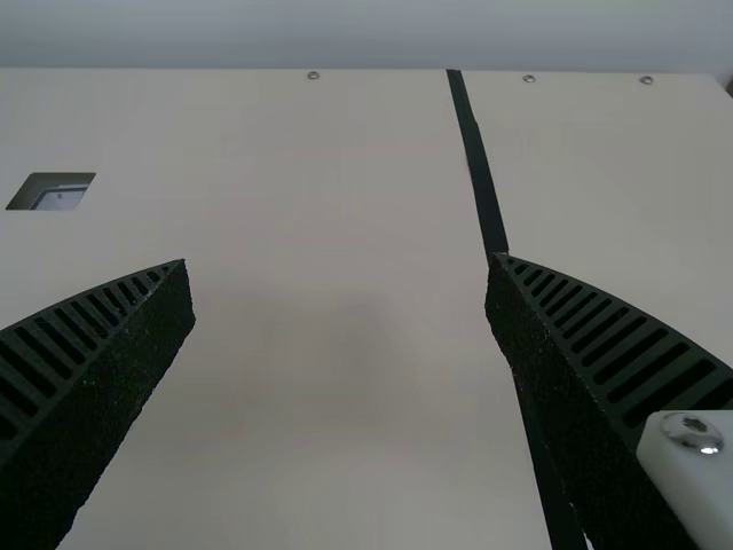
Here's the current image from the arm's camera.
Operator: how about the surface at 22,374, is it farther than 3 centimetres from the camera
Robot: Yep
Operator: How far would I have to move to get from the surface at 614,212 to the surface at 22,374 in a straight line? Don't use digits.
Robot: Forty-three centimetres
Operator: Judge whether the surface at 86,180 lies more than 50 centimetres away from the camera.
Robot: Nope
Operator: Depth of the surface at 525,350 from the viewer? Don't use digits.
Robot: Ten centimetres
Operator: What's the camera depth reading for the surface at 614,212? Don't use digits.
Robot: Thirty-nine centimetres
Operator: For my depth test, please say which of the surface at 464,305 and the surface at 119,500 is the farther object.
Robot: The surface at 464,305
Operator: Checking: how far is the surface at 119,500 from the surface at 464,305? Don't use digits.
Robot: Twenty-five centimetres
